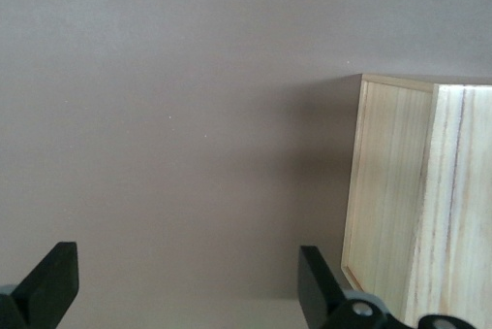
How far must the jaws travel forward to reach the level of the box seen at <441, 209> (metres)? approximately 0.258 metres
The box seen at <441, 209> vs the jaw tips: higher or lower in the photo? higher
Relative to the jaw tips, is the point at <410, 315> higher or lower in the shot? lower
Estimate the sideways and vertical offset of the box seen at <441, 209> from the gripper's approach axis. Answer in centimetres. right by 27.1 centimetres; down by 5.6 centimetres
